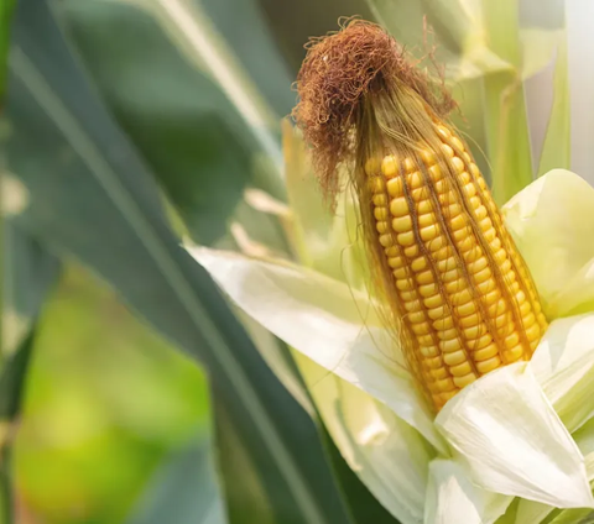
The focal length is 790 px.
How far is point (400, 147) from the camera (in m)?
0.28
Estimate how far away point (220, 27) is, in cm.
40.4
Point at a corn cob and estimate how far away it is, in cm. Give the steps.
Pixel: (416, 209)
Edge pixels: (338, 35), (490, 368)
Apparent size = √((490 − 338)² + (368 − 35)²) = 366 px
True size ≈ 13.5 cm
Distance from the camera = focal length × true size ÷ apparent size = 790 × 13.5 ÷ 366 = 29.1 cm
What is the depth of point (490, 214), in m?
0.29
